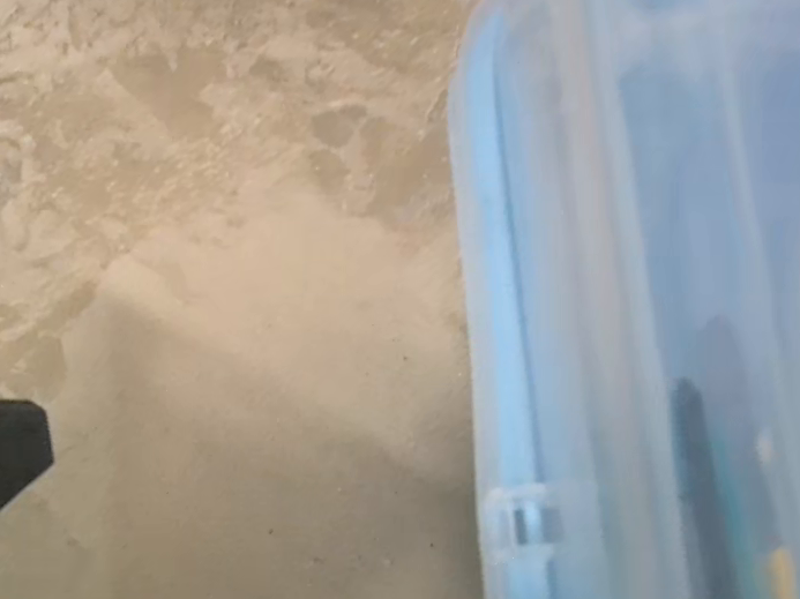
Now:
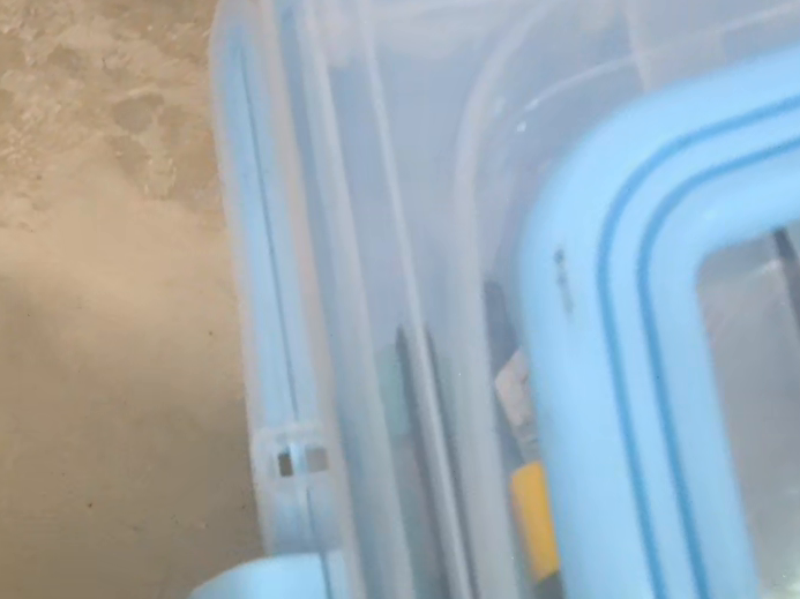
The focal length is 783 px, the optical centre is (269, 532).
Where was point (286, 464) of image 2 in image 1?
[521, 529]
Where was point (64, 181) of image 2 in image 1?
[259, 196]
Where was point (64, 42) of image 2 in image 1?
[266, 53]
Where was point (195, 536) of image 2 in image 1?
[379, 572]
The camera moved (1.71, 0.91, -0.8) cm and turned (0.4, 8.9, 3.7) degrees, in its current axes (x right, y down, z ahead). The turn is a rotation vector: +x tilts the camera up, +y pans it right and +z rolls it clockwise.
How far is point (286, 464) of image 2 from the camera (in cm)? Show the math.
Same point in image 1: (521, 529)
Lens distortion: small
Without the rotation = (521, 529) rotated by (-0.4, -8.9, -3.7) degrees = (392, 523)
Disparity in x = 392 - 286 = 106 px
Pixels from centre = 392 - 269 = 123 px
Depth = (focal length * move right - pixels from centre * move ahead) / disparity = (783 * 1.71 - 123 * (-0.8)) / 106 = (1338.93 - (-98.4)) / 106 = 1437.33 / 106 = 13.6 cm
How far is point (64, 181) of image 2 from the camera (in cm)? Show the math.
Same point in image 1: (259, 196)
Lens distortion: small, but non-square pixels can throw off triangulation
Estimated depth: about 22.7 cm
